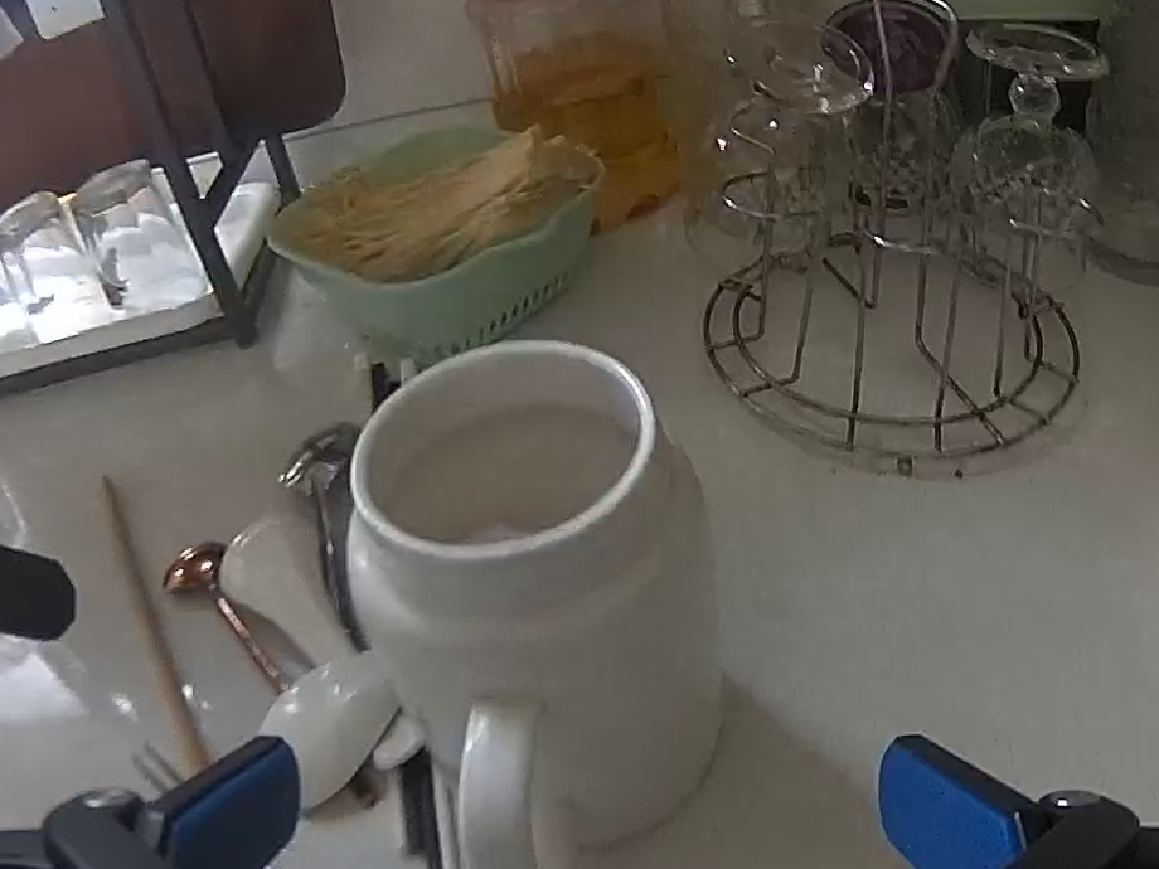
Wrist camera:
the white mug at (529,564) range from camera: 178 mm
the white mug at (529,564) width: 78 mm
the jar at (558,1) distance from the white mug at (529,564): 358 mm
